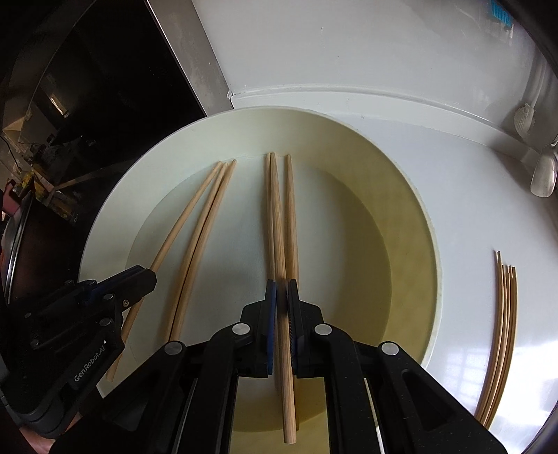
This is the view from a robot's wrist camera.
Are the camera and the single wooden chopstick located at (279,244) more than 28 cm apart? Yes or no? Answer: No
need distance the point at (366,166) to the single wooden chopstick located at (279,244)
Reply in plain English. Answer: Going straight from the point at (366,166) to the single wooden chopstick located at (279,244) covers 8.9 cm.
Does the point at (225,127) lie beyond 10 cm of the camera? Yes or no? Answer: Yes
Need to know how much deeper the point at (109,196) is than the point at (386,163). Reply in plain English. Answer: Seen from the camera, the point at (109,196) lies further off than the point at (386,163) by about 4.6 cm.
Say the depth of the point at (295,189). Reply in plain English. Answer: By my estimate, the point at (295,189) is 18.9 cm from the camera.
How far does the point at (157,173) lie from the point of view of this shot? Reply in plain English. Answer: The range from the camera to the point at (157,173) is 19.9 cm.
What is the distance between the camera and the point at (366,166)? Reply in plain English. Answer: The range from the camera to the point at (366,166) is 14.3 cm.
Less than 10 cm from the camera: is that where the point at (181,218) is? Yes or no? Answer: No
